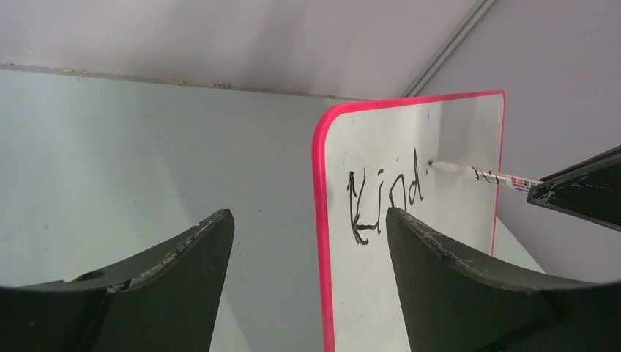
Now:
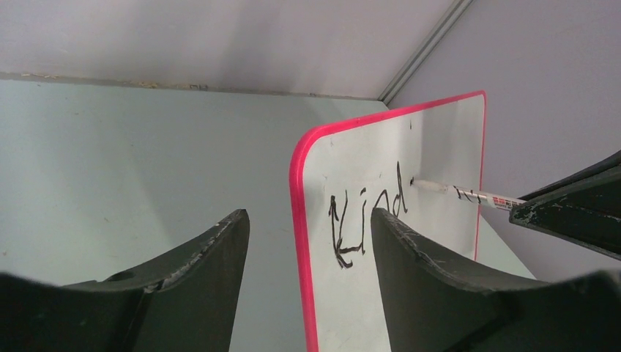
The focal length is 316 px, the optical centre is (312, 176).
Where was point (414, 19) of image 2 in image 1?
[434, 23]
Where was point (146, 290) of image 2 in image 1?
on the gripper
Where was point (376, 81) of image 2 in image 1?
[394, 85]
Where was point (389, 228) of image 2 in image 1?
on the gripper
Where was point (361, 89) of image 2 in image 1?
[379, 92]
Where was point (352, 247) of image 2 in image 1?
[368, 225]
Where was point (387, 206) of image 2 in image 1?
[403, 191]
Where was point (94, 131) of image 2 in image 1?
[125, 122]
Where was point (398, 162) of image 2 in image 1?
[414, 149]
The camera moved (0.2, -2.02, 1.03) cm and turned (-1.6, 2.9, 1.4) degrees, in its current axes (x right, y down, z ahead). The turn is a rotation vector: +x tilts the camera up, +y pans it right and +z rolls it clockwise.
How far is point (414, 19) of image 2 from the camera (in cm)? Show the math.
In image 1: (434, 23)
Lens distortion: small
Without the rotation = (434, 23) rotated by (1.6, -2.9, -1.4) degrees = (414, 12)
Disparity in y = 12 - 19 = -7 px, too small to triangulate
Depth ~ 71.5 cm
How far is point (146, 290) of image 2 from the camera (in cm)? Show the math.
In image 1: it moves with the camera, so can't triangulate
Depth ~ 5.9 cm
